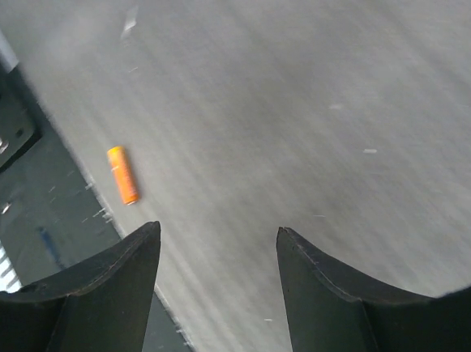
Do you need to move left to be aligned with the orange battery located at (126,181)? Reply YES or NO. YES
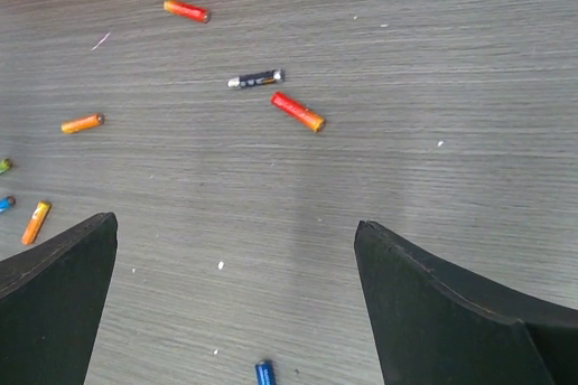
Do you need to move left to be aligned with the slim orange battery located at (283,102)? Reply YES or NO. NO
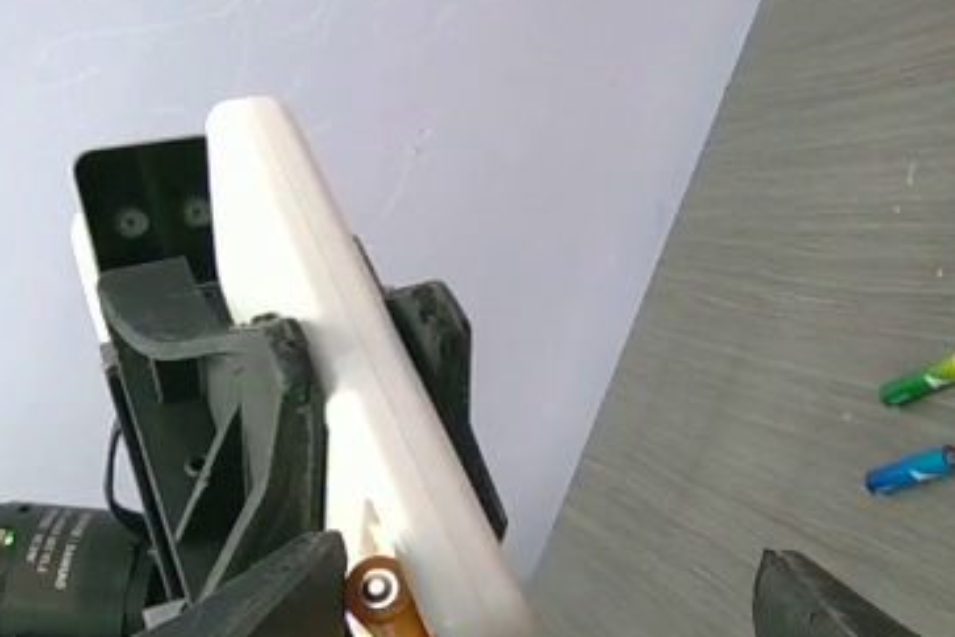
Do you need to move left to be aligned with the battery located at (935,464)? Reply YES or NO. NO
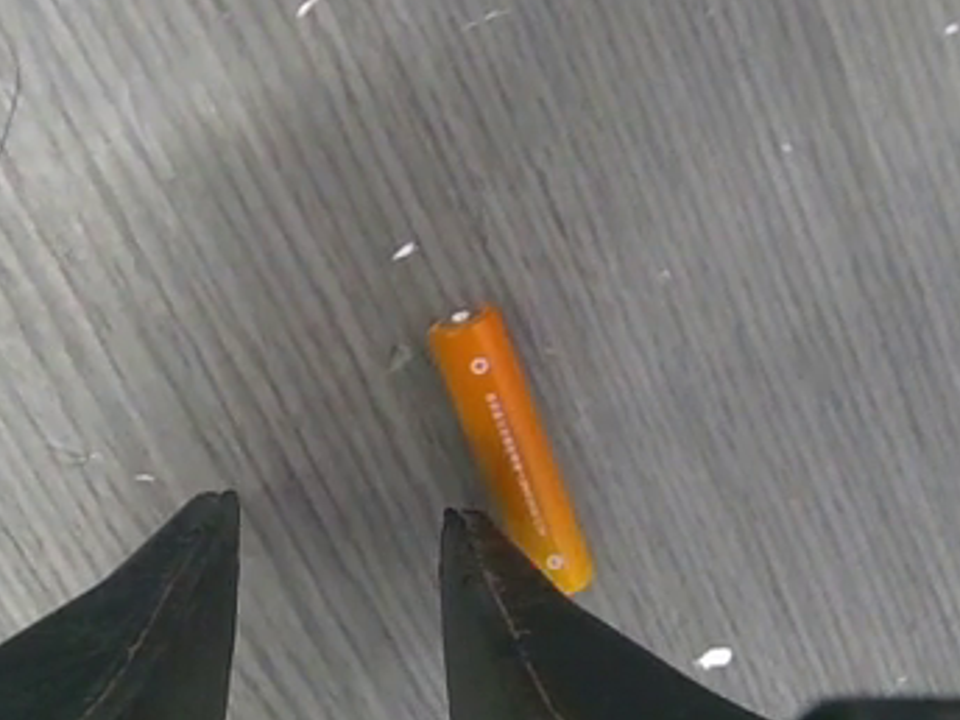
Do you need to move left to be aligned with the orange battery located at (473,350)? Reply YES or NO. NO
